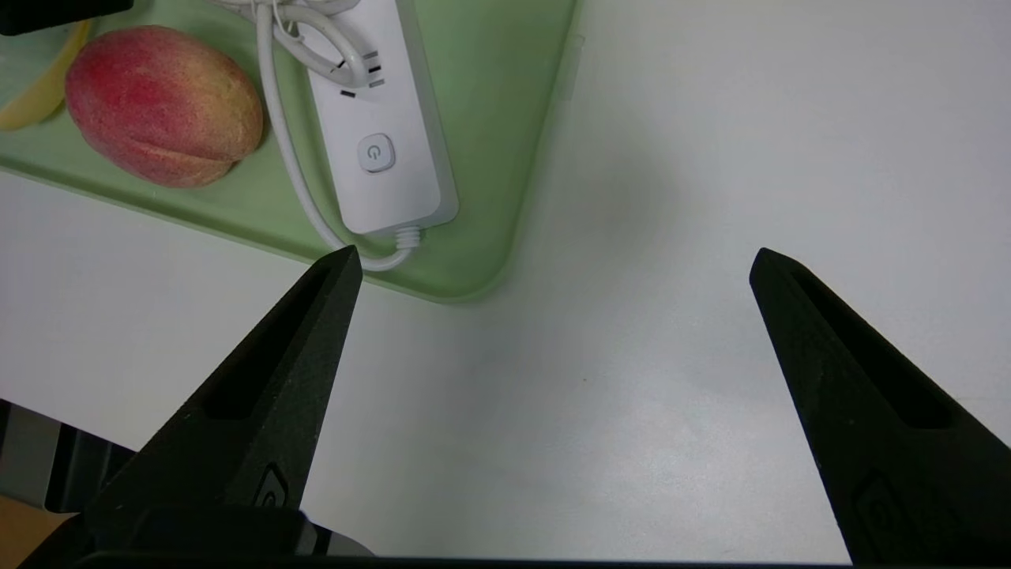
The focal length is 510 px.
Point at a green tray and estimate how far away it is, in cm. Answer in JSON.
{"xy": [493, 38], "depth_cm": 24.8}
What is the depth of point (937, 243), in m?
0.219
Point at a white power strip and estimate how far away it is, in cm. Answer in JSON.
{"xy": [391, 171], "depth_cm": 22.8}
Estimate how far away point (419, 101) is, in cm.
22.6
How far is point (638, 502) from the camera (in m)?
0.249
